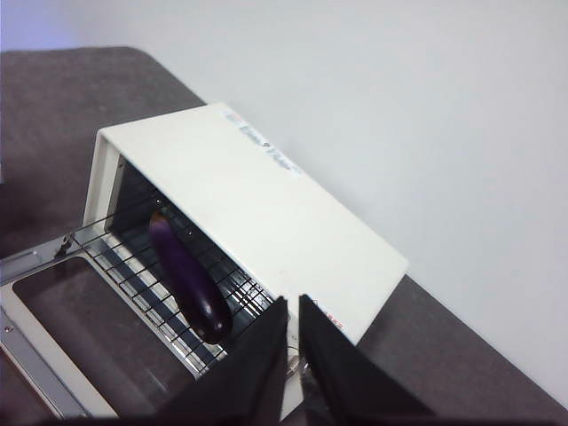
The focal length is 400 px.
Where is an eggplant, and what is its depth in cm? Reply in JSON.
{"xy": [188, 276], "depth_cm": 46.7}
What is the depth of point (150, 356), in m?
0.504
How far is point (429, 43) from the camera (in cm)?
65.5
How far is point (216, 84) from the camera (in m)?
0.922
